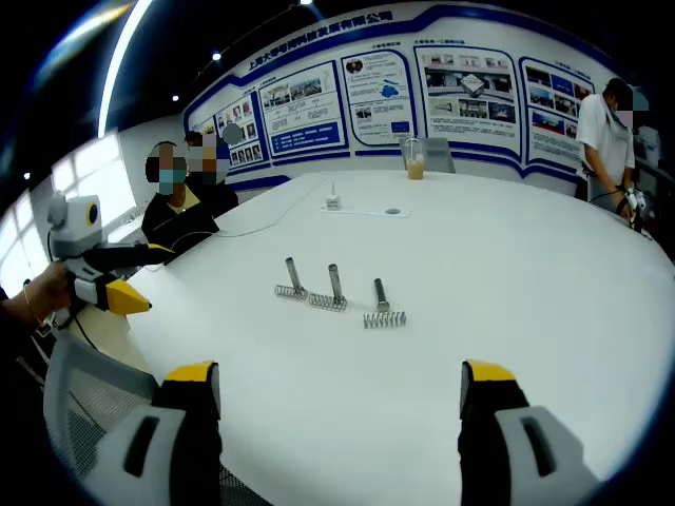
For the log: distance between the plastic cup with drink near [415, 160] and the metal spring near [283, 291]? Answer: About 74.8 cm
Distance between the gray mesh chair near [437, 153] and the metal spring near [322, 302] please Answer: About 174.2 cm
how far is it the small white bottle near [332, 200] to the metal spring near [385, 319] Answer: About 42.4 cm
